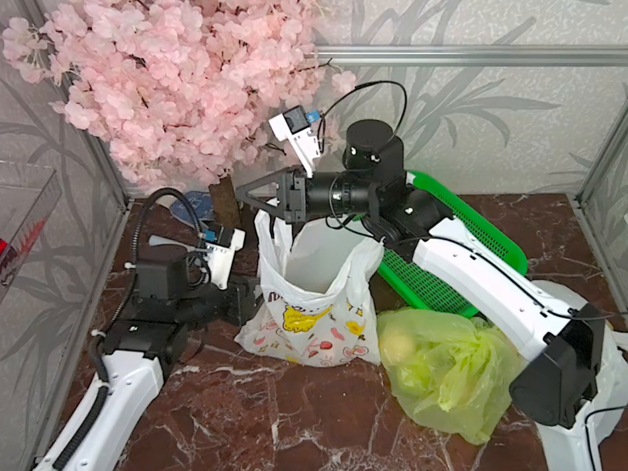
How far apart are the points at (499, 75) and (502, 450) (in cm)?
74.0
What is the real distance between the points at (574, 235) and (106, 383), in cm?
105.4
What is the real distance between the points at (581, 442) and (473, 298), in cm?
21.7
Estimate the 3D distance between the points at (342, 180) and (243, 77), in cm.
24.7
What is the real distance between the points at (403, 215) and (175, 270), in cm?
30.0
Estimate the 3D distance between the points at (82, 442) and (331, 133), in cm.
60.7
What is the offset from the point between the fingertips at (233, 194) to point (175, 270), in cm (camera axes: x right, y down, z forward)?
-6.9, 10.2, -3.2
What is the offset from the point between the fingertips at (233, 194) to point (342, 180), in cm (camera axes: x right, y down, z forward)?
14.8, -1.6, -2.6
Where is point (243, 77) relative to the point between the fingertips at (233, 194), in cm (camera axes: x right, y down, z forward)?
-0.1, -18.4, 7.7
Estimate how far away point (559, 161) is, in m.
1.205
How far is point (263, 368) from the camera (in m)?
0.939
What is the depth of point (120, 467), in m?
0.828
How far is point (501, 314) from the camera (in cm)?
54.0
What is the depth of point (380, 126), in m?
0.597
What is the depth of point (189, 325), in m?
0.668
